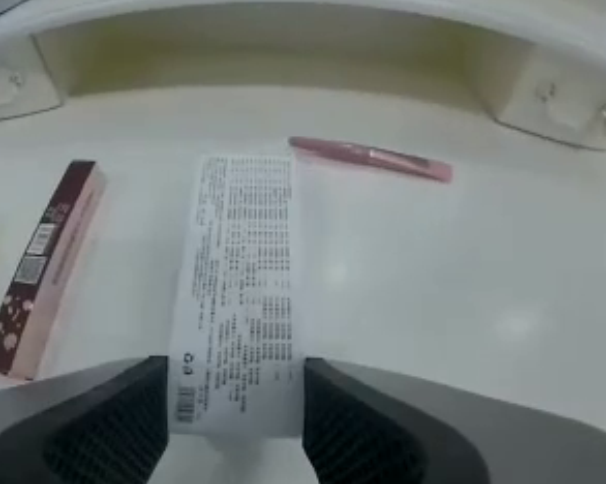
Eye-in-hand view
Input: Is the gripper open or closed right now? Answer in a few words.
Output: partly open, around an object
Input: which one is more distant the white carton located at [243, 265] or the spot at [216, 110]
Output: the spot at [216, 110]
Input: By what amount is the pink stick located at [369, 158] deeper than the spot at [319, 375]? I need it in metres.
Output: roughly 0.099 meters
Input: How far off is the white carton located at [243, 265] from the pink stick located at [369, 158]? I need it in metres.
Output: roughly 0.120 meters
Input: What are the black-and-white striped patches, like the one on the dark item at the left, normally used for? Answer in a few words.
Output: scanning to identify products
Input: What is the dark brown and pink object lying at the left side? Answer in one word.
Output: box
